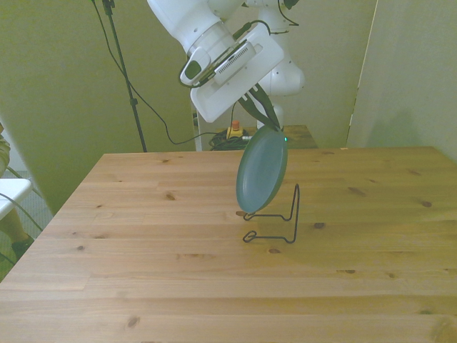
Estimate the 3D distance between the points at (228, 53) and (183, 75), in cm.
9.1
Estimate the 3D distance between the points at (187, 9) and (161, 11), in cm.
4.8
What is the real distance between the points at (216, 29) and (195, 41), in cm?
4.3
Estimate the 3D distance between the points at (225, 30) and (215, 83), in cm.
9.3
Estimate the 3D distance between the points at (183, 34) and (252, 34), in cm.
12.7
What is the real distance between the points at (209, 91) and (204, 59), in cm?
5.9
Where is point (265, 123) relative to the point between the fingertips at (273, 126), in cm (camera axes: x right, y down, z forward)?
-1.7, -0.5, -1.5
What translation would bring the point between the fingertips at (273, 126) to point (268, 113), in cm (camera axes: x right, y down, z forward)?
-1.1, -2.3, -1.8
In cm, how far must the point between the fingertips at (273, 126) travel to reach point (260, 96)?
6.9
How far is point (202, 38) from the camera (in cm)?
47.9
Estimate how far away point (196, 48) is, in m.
0.489
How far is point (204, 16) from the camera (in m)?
0.478
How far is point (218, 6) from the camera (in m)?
0.517
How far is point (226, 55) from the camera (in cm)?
50.2
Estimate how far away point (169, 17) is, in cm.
47.6
